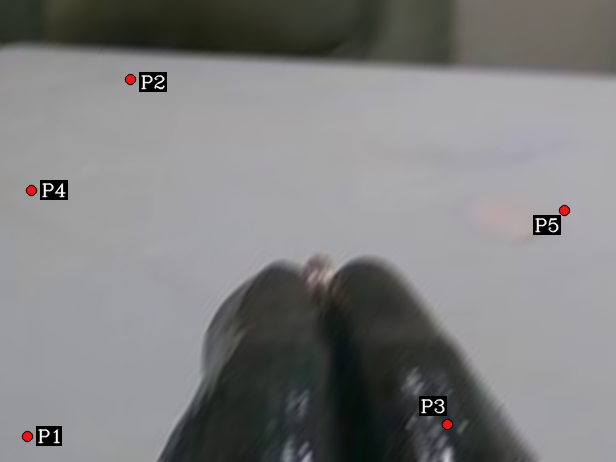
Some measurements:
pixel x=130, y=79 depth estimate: 79.9 cm
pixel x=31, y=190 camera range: 41.0 cm
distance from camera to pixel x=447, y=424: 6.6 cm
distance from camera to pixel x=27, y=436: 22.2 cm
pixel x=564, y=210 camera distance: 40.9 cm
